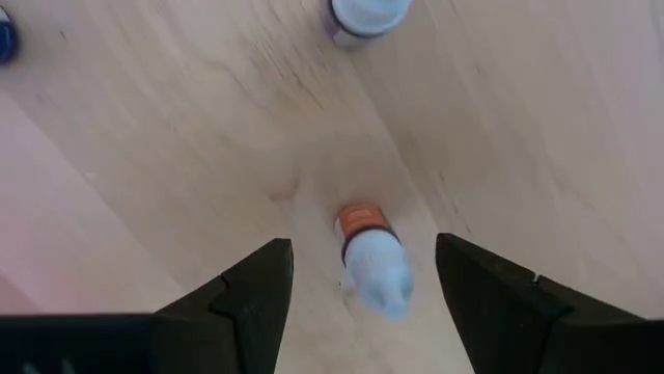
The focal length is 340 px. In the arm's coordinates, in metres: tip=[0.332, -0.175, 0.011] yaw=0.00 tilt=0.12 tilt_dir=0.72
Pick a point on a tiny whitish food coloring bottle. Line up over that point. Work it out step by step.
Tiny whitish food coloring bottle: pixel (375, 256)
Where the gripper would land: (366, 245)
Offset right in the picture ≈ -0.002 m
Offset up in the picture ≈ 0.006 m, ignoring height (the point only appears below the landing spot because of the viewpoint)
Picture right, in the arm's axes = (cos(yaw), sin(yaw)) = (cos(0.00), sin(0.00)) = (1.000, 0.000)
Picture up, in the arm's axes = (-sin(yaw), cos(yaw)) = (0.000, 1.000)
Move = offset right · picture right + offset up · picture up = -0.002 · (1.000, 0.000) + 0.006 · (0.000, 1.000) = (-0.002, 0.006) m
Goal = tip + move = (0.332, -0.175) + (-0.002, 0.006) = (0.330, -0.169) m
Length of the move = √((-0.002)² + 0.006²) = 0.006 m
Already lined up (within 0.02 m)? 0.006 < 0.02, so yes
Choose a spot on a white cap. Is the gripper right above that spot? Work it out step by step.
White cap: pixel (369, 17)
Where the gripper would land: (366, 245)
Offset right in the picture ≈ -0.005 m
Offset up in the picture ≈ 0.064 m
Picture right, in the arm's axes = (cos(yaw), sin(yaw)) = (cos(0.00), sin(0.00)) = (1.000, 0.000)
Picture up, in the arm's axes = (-sin(yaw), cos(yaw)) = (0.000, 1.000)
Move = offset right · picture right + offset up · picture up = -0.005 · (1.000, 0.000) + 0.064 · (0.000, 1.000) = (-0.005, 0.064) m
Goal = tip + move = (0.332, -0.175) + (-0.005, 0.064) = (0.327, -0.111) m
Length of the move = √((-0.005)² + 0.064²) = 0.064 m
Lined up (within 0.02 m)? 0.064 ≥ 0.02, so no
